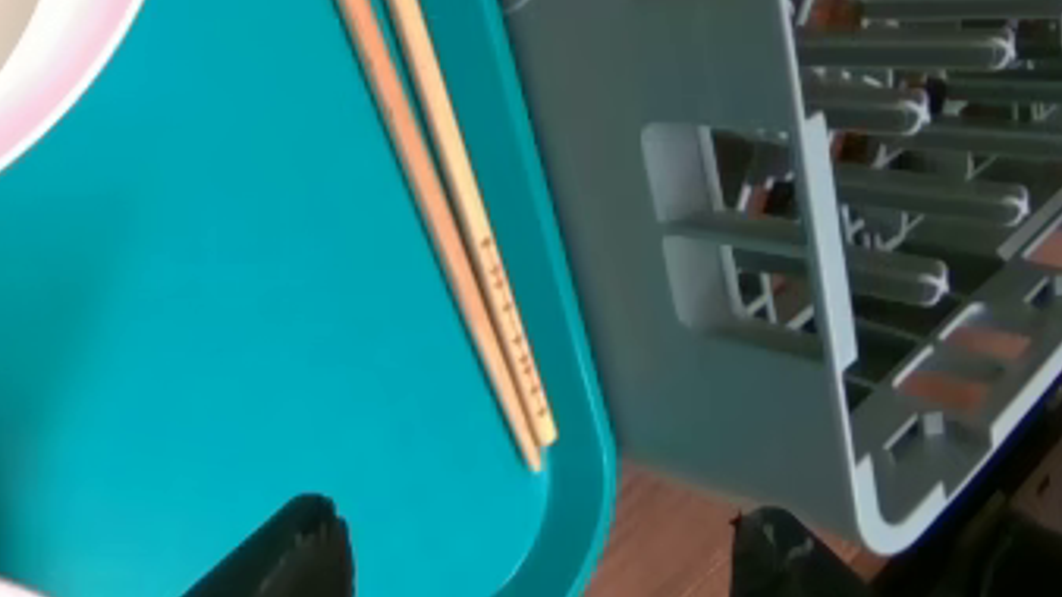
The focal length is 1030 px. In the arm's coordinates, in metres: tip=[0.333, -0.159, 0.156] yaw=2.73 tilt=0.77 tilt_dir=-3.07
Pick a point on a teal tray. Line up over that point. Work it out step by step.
Teal tray: pixel (152, 350)
Spot straight below the gripper: (43, 264)
Offset right in the picture: about 0.023 m
Offset up in the picture: about -0.023 m
Picture right, in the arm's axes = (cos(yaw), sin(yaw)) = (cos(2.73), sin(2.73)) = (-0.916, 0.400)
Picture up, in the arm's axes = (-sin(yaw), cos(yaw)) = (-0.400, -0.916)
Move = offset right * picture right + offset up * picture up = 0.023 * (-0.916, 0.400) + (-0.023) * (-0.400, -0.916) = (-0.012, 0.030) m
Target = tip + move = (0.333, -0.159) + (-0.012, 0.030) = (0.321, -0.129) m
Length of the move = sqrt((-0.012)^2 + 0.030^2) = 0.032 m
Lined up before moving (within 0.02 m)? 0.032 >= 0.02, so no
